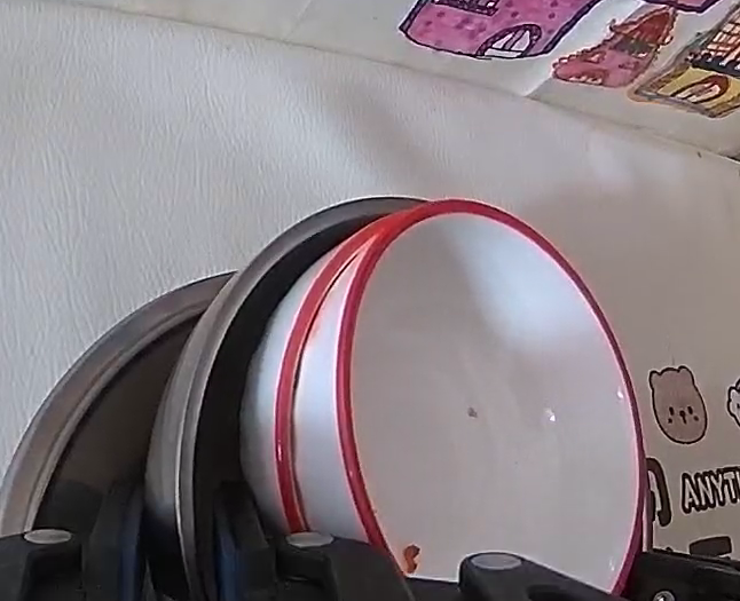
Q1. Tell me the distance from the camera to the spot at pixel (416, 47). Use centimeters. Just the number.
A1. 31.8

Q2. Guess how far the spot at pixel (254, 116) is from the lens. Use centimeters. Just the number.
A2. 26.6

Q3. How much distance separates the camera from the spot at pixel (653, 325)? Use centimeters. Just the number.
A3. 35.0

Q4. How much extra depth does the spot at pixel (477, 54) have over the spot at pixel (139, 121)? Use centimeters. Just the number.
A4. 9.4

